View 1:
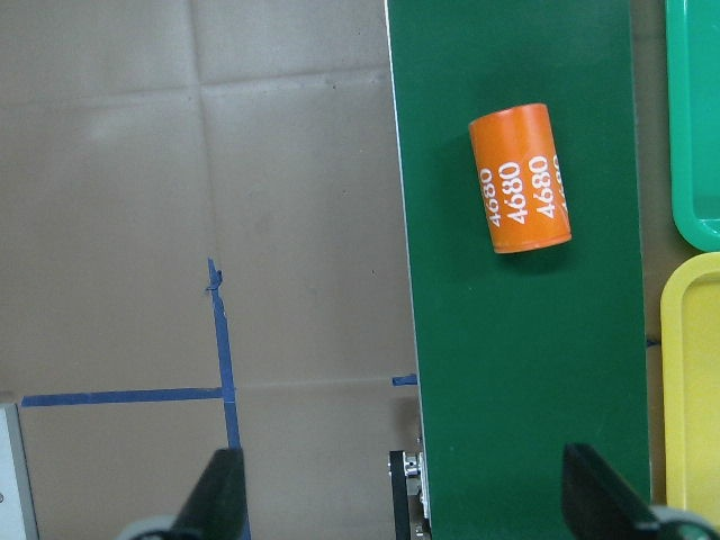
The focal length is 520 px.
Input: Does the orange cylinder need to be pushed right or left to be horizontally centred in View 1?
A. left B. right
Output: A
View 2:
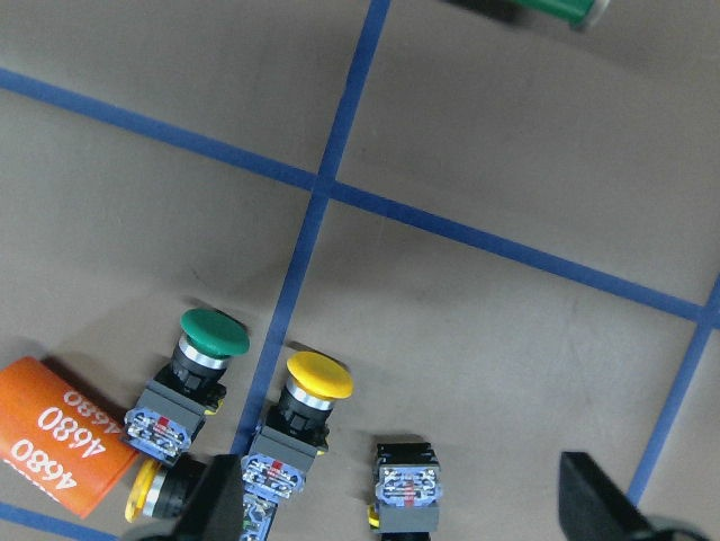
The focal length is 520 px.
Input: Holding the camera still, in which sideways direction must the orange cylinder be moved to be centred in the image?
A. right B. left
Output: A
